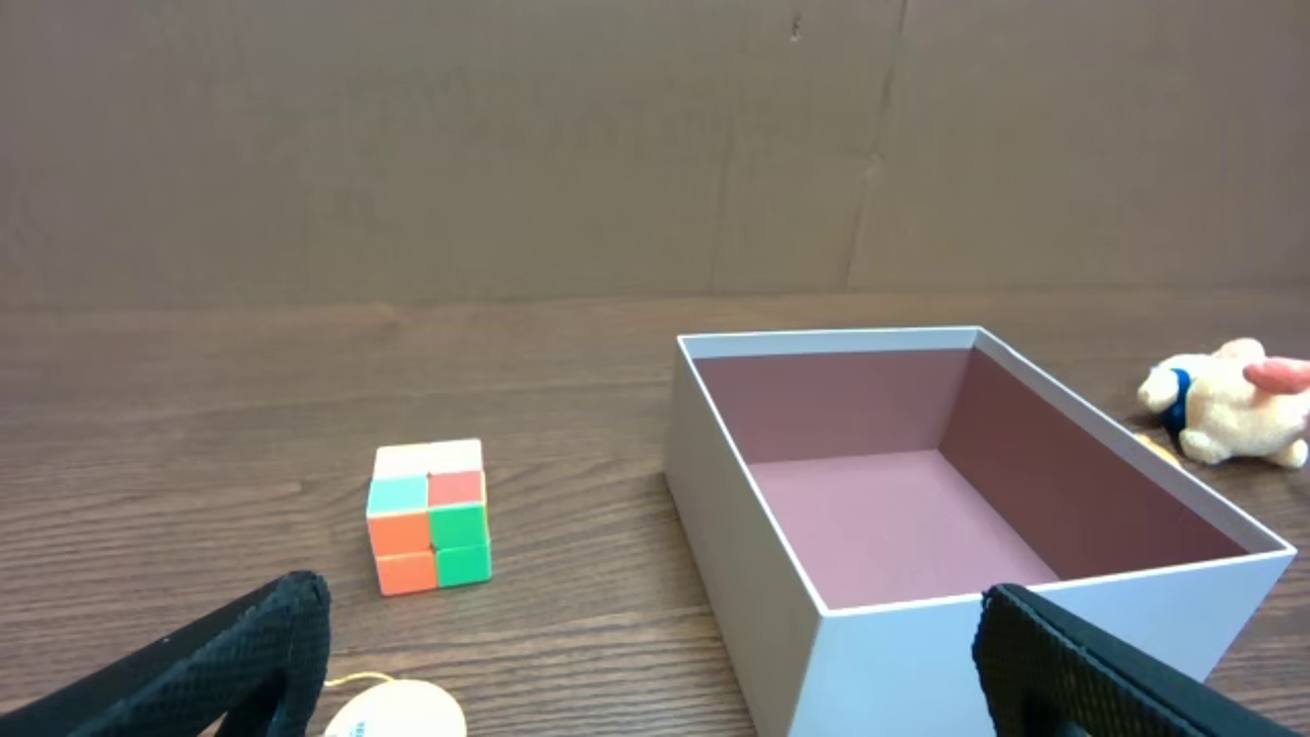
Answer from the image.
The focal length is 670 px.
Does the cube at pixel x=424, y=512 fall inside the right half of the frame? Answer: no
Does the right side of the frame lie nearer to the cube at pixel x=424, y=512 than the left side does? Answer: no
